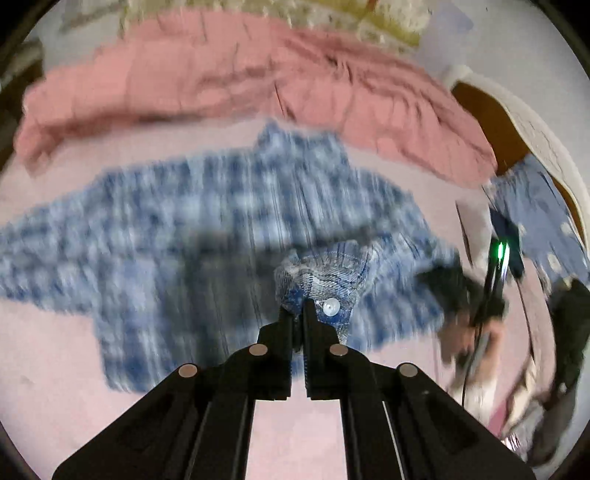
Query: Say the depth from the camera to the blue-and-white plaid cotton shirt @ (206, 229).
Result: 29.9 centimetres
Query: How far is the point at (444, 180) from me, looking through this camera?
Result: 60.8 centimetres
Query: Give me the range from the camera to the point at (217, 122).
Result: 41.8 centimetres
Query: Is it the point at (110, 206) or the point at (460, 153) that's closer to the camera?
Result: the point at (110, 206)
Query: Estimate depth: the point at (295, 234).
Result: 33.8 centimetres
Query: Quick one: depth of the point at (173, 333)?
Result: 21.6 centimetres
